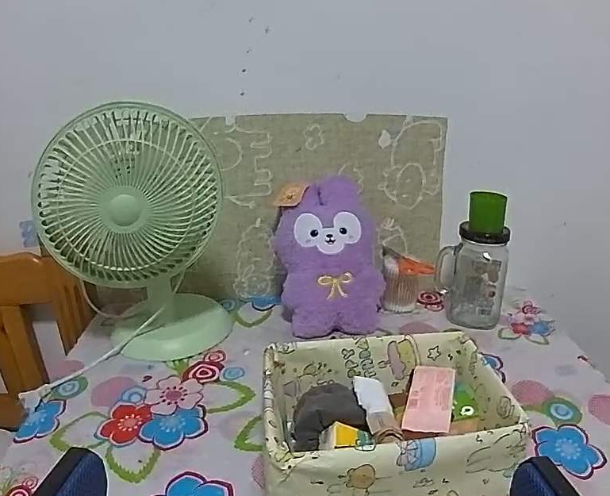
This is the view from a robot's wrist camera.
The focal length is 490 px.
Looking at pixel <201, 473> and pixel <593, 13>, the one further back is pixel <593, 13>.
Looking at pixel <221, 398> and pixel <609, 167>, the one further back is pixel <609, 167>.
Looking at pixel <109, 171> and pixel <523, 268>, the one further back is pixel <523, 268>.
